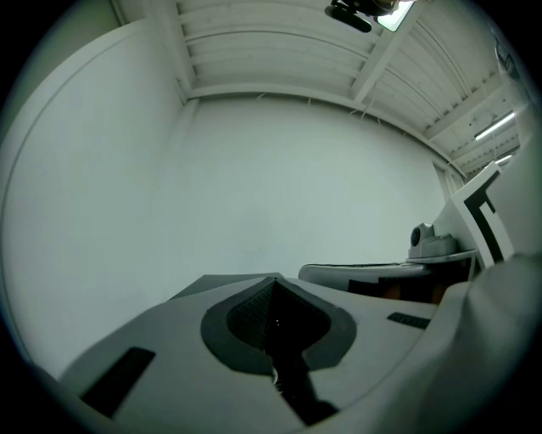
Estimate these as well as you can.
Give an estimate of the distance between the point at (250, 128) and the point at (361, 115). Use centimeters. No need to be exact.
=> around 149 cm
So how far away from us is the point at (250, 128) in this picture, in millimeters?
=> around 1003 mm
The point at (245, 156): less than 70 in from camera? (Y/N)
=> Y
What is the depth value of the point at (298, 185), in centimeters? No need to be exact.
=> around 94 cm
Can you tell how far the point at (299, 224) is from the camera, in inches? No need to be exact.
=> around 35 in
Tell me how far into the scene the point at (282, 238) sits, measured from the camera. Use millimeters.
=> around 853 mm
